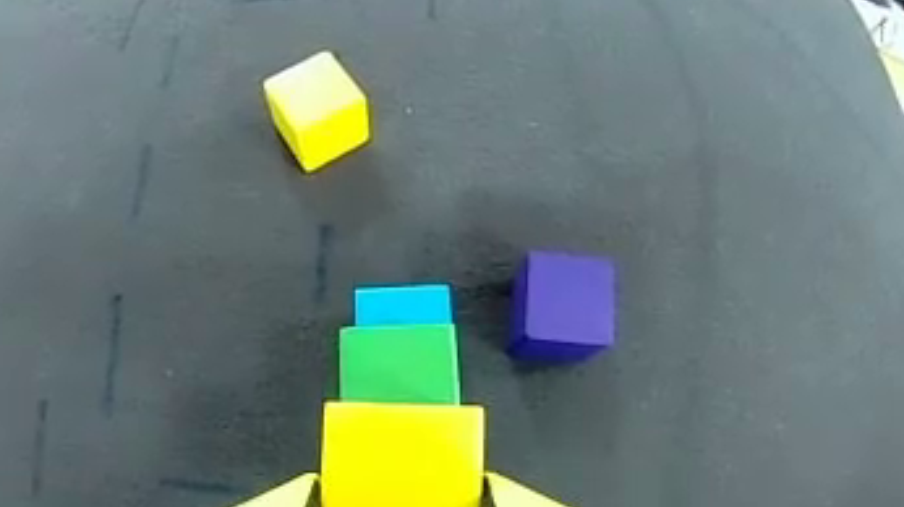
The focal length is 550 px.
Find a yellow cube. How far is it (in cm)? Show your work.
Pixel: (317, 105)
Edge pixels: (281, 129), (357, 89)
Span in pixels = sqrt((357 - 281)**2 + (129 - 89)**2) = 86 px
Real span ~ 3.3 cm
Depth = focal length * real span / span in pixels = 550 * 3.3 / 86 = 21.1 cm
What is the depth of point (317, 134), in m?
0.204
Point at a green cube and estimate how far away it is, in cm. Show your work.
Pixel: (387, 364)
Edge pixels: (340, 364), (455, 364)
Span in pixels = 455 - 340 = 115 px
Real span ~ 2.9 cm
Depth = focal length * real span / span in pixels = 550 * 2.9 / 115 = 13.9 cm
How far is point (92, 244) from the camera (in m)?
0.211
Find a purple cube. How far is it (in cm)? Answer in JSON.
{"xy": [563, 288], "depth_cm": 17.6}
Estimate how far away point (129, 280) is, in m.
0.206
